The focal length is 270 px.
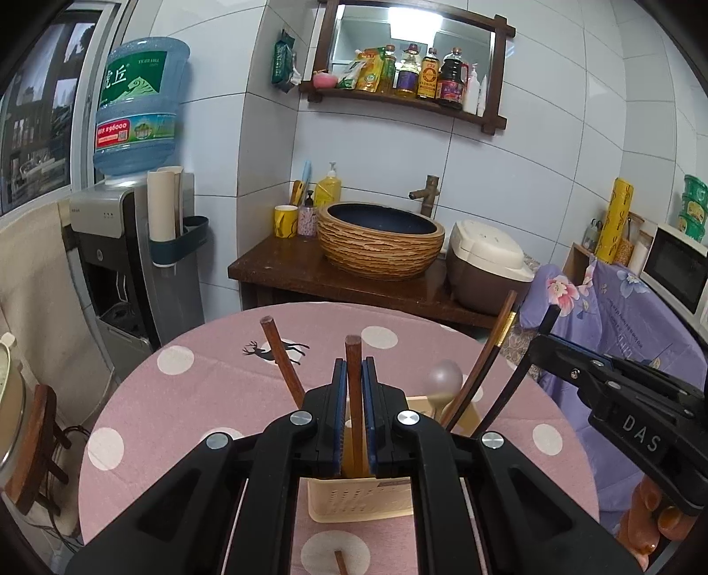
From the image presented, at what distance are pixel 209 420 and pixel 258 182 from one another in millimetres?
701

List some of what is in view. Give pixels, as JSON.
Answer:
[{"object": "chopstick", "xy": [354, 389]}]

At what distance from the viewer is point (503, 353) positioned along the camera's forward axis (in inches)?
27.13

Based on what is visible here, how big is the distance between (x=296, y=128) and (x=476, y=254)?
0.824 m

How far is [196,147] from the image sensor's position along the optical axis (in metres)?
0.597

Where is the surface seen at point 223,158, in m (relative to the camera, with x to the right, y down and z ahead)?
(-0.360, -0.381, 0.610)

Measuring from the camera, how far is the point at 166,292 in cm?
64.7

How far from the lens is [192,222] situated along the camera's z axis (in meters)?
0.657

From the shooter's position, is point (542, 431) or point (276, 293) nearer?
point (542, 431)

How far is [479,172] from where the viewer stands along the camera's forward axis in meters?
0.890

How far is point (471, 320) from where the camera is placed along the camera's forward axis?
2.172 ft

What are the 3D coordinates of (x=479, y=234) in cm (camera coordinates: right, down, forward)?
(31.2, -15.6, 61.6)

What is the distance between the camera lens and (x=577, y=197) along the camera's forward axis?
831mm

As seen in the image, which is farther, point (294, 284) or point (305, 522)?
point (294, 284)

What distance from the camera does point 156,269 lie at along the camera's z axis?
58.0 cm

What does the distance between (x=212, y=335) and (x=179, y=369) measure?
4.02 inches

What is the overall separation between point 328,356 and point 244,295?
0.492 meters

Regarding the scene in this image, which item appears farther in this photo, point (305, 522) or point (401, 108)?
point (401, 108)
